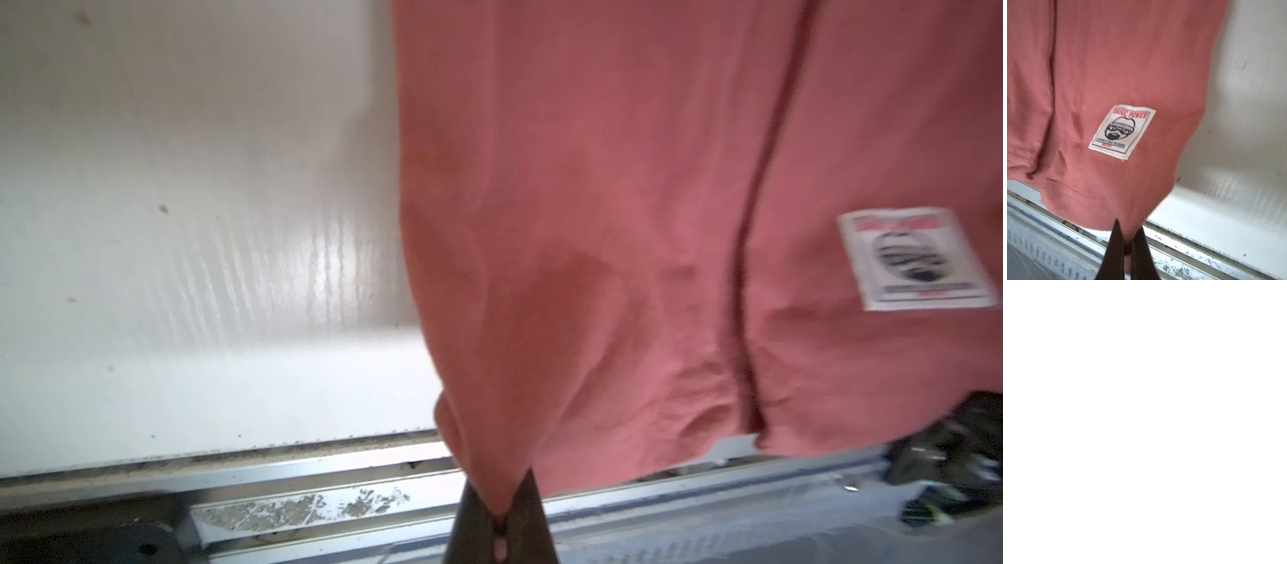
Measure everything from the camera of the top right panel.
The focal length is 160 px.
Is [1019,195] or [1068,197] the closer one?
[1068,197]

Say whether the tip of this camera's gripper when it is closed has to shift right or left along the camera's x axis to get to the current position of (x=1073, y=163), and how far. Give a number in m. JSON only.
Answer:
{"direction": "left", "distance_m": 0.052}

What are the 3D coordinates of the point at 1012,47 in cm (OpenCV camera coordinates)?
(-12.7, -8.3, 13.1)

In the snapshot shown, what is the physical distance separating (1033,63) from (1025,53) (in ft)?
0.042

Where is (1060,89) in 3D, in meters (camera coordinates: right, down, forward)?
(-0.077, -0.042, 0.129)

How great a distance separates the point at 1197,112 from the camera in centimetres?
11.5

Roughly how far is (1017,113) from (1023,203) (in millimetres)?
123

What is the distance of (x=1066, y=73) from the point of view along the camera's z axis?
12.5cm

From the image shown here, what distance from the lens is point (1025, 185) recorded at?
184mm

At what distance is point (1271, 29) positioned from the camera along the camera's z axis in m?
0.102

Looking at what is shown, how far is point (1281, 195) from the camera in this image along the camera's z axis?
123mm

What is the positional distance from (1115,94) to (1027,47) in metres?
0.094

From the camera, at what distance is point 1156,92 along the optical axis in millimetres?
114

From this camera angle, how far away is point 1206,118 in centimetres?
12.0

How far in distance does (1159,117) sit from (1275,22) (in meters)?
0.083

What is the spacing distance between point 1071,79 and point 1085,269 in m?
0.202

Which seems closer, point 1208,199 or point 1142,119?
point 1142,119

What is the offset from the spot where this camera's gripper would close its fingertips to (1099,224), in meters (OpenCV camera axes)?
(-0.028, 0.020, 0.038)

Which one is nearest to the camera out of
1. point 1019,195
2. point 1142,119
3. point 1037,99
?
point 1142,119

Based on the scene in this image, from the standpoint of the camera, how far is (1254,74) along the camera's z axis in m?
0.109

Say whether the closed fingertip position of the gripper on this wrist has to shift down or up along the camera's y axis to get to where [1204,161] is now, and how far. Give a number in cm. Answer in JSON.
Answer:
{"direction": "up", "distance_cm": 3.4}

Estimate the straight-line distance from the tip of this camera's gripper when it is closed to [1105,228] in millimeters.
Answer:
46

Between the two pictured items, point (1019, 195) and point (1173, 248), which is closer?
point (1173, 248)

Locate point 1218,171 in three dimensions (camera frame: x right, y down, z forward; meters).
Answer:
(0.053, 0.022, 0.128)

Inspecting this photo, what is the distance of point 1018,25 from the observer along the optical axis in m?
0.125

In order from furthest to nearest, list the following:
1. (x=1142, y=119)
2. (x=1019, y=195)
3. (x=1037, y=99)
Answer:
(x=1019, y=195)
(x=1037, y=99)
(x=1142, y=119)

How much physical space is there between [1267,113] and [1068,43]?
0.504 feet
